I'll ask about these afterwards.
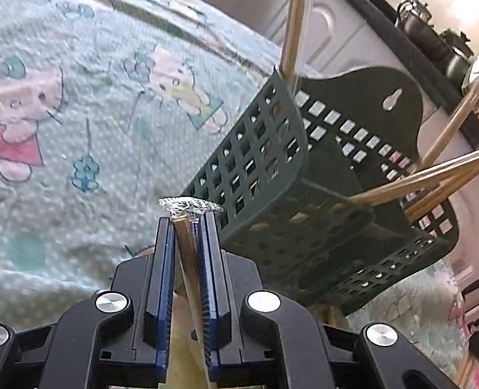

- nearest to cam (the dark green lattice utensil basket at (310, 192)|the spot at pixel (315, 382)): the spot at pixel (315, 382)
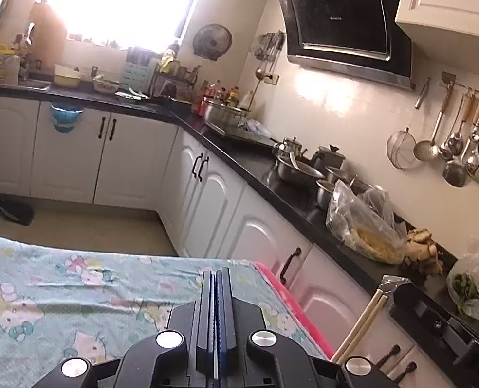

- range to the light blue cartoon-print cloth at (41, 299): 421 millimeters
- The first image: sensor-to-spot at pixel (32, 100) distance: 227 millimeters
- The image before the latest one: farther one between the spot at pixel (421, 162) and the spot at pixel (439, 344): the spot at pixel (439, 344)
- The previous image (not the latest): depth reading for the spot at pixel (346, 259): 242 millimeters
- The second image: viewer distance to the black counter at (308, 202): 940 millimeters
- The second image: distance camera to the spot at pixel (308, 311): 759 millimeters
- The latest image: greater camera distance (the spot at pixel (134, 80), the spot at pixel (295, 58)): the spot at pixel (134, 80)
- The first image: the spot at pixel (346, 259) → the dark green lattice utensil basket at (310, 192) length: 88 millimeters
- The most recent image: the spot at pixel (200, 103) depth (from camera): 2071 millimeters
